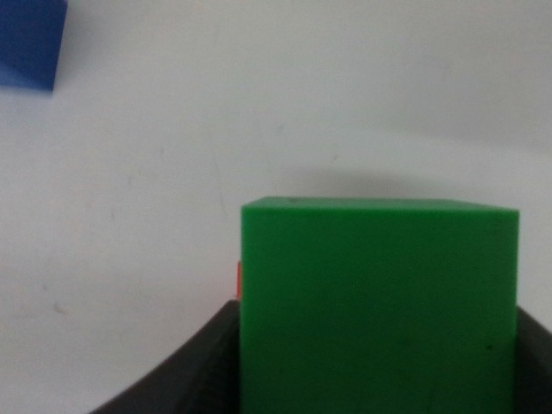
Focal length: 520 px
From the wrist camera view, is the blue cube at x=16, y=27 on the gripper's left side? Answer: yes
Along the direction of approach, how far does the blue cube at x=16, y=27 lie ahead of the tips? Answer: 13 centimetres along the approach axis.
